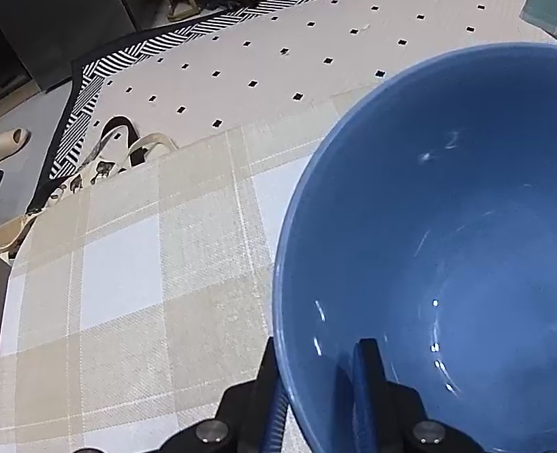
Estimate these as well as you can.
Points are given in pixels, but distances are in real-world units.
<question>Estimate the distance that separates pixel column 428, row 186 and pixel column 284, row 261.</question>
<answer>0.076 metres.</answer>
<question>Please tell me the depth of pixel column 336, row 152 as seen from the camera.</question>
<answer>0.129 metres.</answer>
<question>Does pixel column 428, row 186 fall at a range of less than 0.35 metres from the camera?</question>
<answer>Yep.</answer>
<question>Next: pixel column 76, row 332 or pixel column 284, row 261, which is closer to the camera?</question>
<answer>Pixel column 284, row 261.</answer>
